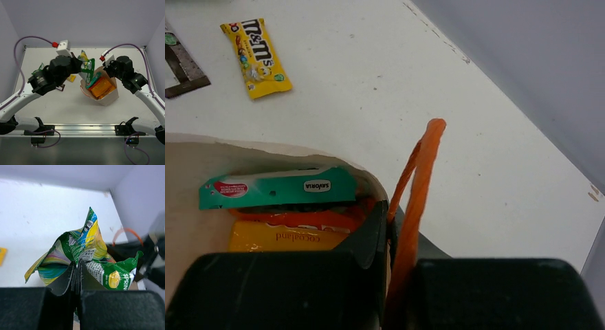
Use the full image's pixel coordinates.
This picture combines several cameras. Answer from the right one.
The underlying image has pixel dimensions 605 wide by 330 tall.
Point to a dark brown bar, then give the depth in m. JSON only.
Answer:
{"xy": [182, 65], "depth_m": 0.380}

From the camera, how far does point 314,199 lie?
0.236 metres

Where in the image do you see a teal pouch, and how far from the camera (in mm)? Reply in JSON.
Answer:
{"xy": [279, 187], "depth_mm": 238}

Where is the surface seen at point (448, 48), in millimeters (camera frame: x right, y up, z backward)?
(118, 246, -547)

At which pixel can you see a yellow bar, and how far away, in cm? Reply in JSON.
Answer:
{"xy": [282, 237], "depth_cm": 25.0}

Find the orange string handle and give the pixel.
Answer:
[419,172]

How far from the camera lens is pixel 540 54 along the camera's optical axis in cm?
50.1

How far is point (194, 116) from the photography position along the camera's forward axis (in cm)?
38.0

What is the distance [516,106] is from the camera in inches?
22.36

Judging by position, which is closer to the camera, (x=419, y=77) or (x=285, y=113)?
(x=285, y=113)

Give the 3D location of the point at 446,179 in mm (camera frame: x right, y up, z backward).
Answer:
(99, -18, -479)

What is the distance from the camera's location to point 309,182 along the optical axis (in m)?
0.236

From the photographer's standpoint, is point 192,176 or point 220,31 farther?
point 220,31

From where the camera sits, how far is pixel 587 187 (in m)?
0.577

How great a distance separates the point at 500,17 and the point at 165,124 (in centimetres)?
57.4

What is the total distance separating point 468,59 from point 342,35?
0.857 feet

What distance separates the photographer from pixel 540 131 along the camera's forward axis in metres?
0.572

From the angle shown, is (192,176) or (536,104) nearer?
(192,176)

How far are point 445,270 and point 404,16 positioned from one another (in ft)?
1.939

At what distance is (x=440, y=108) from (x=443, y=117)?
0.060 feet

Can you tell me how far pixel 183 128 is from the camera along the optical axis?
1.223 feet
